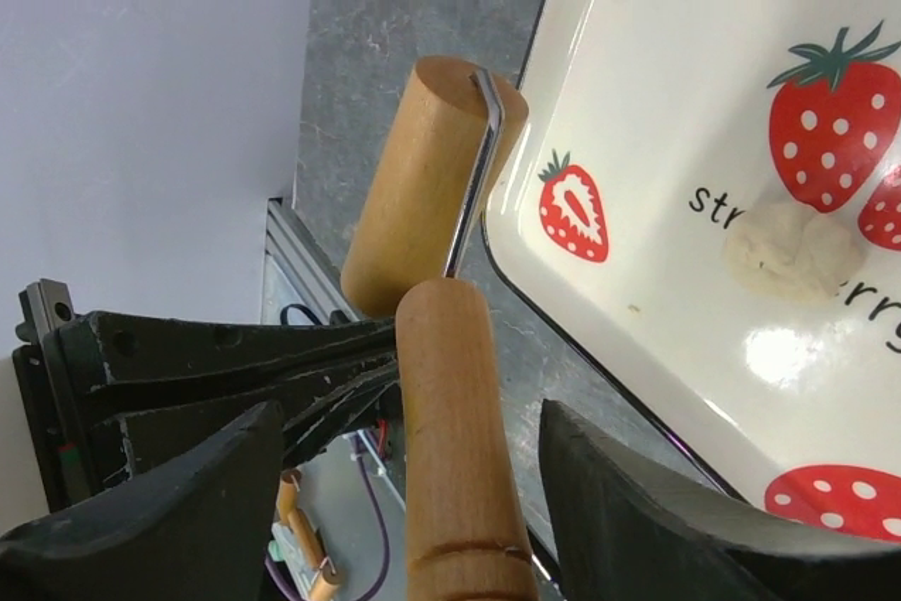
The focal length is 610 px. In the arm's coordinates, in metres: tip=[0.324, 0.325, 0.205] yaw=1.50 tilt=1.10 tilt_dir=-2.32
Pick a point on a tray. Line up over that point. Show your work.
Tray: at (836, 402)
Where the gripper would land: (486, 392)
Offset right in the picture: about 0.017 m
Offset up in the picture: about -0.037 m
Picture right, in the arm's axes = (cos(yaw), sin(yaw)) = (cos(1.50), sin(1.50)) = (0.071, 0.997)
Picture up, in the arm's axes = (-sin(yaw), cos(yaw)) = (-0.997, 0.071)
Move = offset right * picture right + offset up * picture up = 0.017 * (0.071, 0.997) + (-0.037) * (-0.997, 0.071) = (0.038, 0.014) m
Goal = tip + move = (0.324, 0.325) + (0.038, 0.014) = (0.362, 0.339) m
Length of the move = sqrt(0.038^2 + 0.014^2) = 0.040 m
Lined up before the move (within 0.02 m)? 0.040 >= 0.02, so no
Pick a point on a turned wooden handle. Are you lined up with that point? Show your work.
Turned wooden handle: at (425, 168)
Where the gripper would land: (486, 392)
Offset right in the picture: about -0.049 m
Offset up in the picture: about 0.057 m
Picture right, in the arm's axes = (cos(yaw), sin(yaw)) = (cos(1.50), sin(1.50)) = (0.071, 0.997)
Picture up, in the arm's axes = (-sin(yaw), cos(yaw)) = (-0.997, 0.071)
Move = offset right * picture right + offset up * picture up = -0.049 * (0.071, 0.997) + 0.057 * (-0.997, 0.071) = (-0.060, -0.045) m
Goal = tip + move = (0.324, 0.325) + (-0.060, -0.045) = (0.264, 0.280) m
Length of the move = sqrt((-0.060)^2 + (-0.045)^2) = 0.075 m
Lined up (within 0.02 m)? 0.075 >= 0.02, so no
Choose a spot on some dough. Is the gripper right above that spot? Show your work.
Dough: at (791, 248)
Where the gripper would land: (486, 392)
Offset right in the picture: about 0.002 m
Offset up in the picture: about 0.027 m
Picture right, in the arm's axes = (cos(yaw), sin(yaw)) = (cos(1.50), sin(1.50)) = (0.071, 0.997)
Picture up, in the arm's axes = (-sin(yaw), cos(yaw)) = (-0.997, 0.071)
Move = offset right * picture right + offset up * picture up = 0.002 * (0.071, 0.997) + 0.027 * (-0.997, 0.071) = (-0.027, 0.004) m
Goal = tip + move = (0.324, 0.325) + (-0.027, 0.004) = (0.297, 0.329) m
Length of the move = sqrt((-0.027)^2 + 0.004^2) = 0.027 m
Lined up (within 0.02 m)? 0.027 >= 0.02, so no
